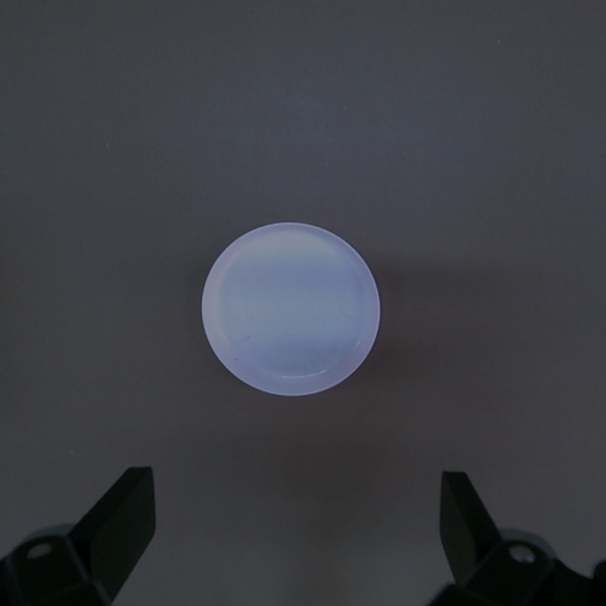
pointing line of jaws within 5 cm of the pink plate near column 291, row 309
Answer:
yes
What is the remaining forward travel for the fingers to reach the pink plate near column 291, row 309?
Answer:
36.0 cm
